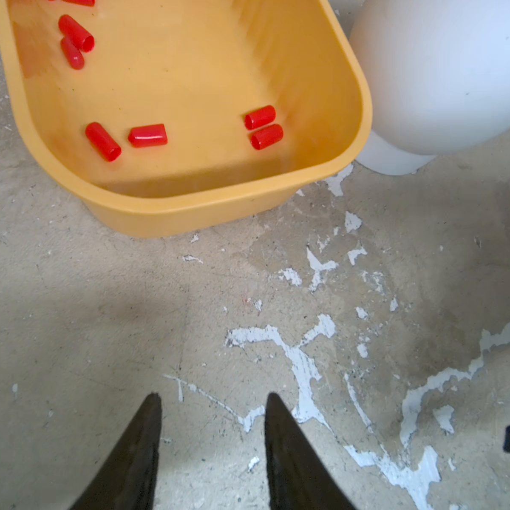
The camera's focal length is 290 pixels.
<question>Vertically, in the tool's frame, how far is it from the tool tip's line to the yellow tray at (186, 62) (centimetres)? Just the number. Count down as positive.</question>
<answer>-10.8</answer>
<question>How far ahead of your fingertips is the yellow tray, counting only the way the gripper faces (centimetres)? Just the number.</question>
<answer>17.9</answer>
<question>State whether the yellow tray appears left or right of the gripper.</question>
<answer>left</answer>
